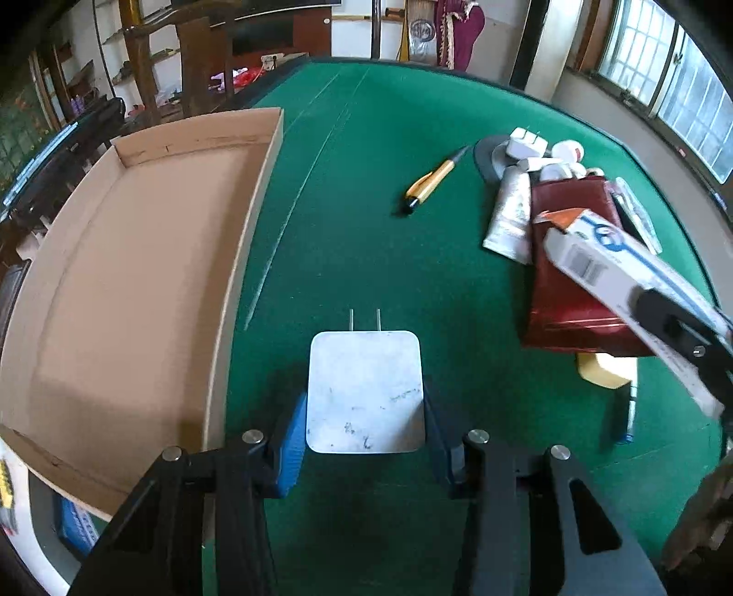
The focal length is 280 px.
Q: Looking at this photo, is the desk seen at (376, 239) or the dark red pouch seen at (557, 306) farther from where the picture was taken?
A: the desk
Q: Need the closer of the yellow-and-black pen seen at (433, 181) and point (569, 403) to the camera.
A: point (569, 403)
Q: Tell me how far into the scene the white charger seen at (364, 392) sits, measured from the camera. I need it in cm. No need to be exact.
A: 11 centimeters
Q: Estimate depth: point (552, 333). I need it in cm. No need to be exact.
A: 13 centimeters
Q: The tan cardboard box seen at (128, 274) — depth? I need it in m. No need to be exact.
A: 0.15 meters
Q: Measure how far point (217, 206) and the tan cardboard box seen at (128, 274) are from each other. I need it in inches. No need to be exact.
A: 3 inches
